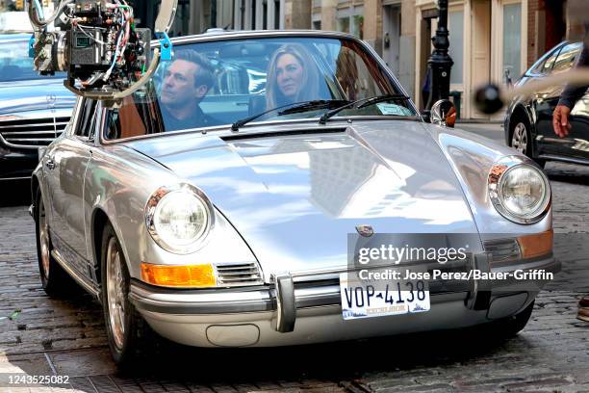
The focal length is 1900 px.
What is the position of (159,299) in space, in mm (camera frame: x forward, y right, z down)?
(6860, -489, 371)

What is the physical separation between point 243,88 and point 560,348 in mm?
2116

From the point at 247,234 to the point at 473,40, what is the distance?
44.0 m

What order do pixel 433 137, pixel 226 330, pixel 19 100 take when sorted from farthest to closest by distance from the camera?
pixel 19 100 → pixel 433 137 → pixel 226 330

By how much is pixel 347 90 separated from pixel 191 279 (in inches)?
109

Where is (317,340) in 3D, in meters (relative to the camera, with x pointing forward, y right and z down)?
(6.93, 0.08, 0.53)

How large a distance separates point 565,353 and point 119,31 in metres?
2.86

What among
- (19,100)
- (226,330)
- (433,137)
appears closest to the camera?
(226,330)

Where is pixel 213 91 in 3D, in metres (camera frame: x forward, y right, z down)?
(9.04, -0.39, -0.50)

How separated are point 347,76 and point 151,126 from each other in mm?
1191

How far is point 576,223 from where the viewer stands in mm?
15636

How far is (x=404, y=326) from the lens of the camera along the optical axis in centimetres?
700

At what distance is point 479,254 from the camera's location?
7.16m

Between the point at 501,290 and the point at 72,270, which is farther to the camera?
the point at 72,270

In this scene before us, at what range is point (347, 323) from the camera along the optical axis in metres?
6.83

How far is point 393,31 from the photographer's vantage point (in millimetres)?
60655

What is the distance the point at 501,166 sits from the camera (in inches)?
300

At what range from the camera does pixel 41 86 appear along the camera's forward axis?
67.0 ft

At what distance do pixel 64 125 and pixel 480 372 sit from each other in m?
13.0

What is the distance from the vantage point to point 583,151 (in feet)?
67.3

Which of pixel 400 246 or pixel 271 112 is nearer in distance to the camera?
pixel 400 246

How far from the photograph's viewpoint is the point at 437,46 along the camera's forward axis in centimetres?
3432

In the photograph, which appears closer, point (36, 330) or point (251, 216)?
point (251, 216)
